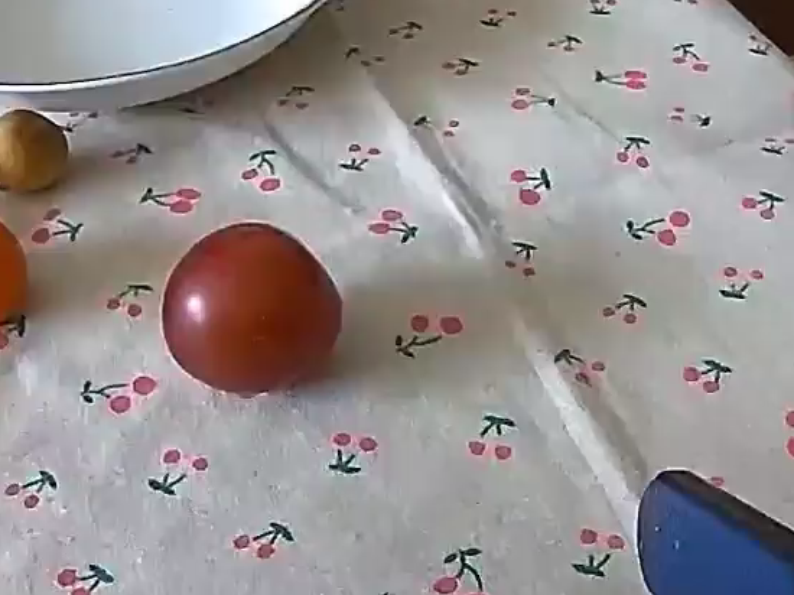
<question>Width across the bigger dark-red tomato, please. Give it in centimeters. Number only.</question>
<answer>4.2</answer>
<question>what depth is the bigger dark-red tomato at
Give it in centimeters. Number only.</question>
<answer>24.1</answer>
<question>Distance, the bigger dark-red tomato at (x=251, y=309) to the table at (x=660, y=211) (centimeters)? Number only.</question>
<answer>13.2</answer>
